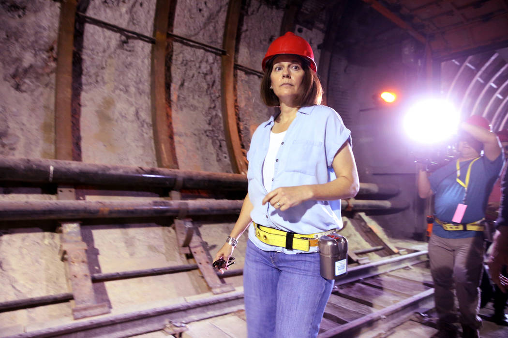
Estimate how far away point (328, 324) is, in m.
2.83
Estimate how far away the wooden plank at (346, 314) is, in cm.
307.8
